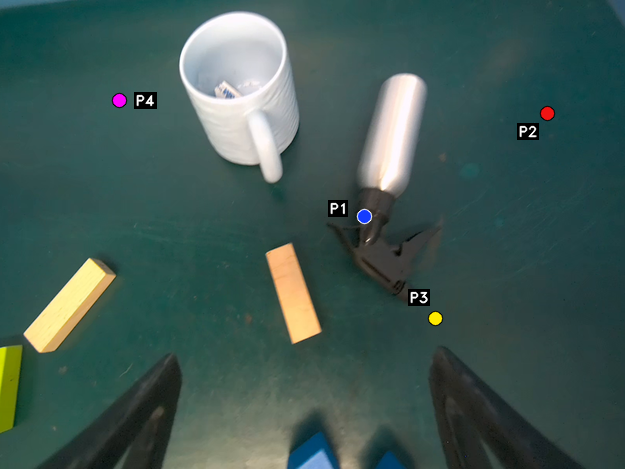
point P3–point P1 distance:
10.2cm
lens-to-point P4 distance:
29.8cm
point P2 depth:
28.9cm
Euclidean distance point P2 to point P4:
48.9cm
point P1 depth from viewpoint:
22.9cm
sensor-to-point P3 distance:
23.8cm
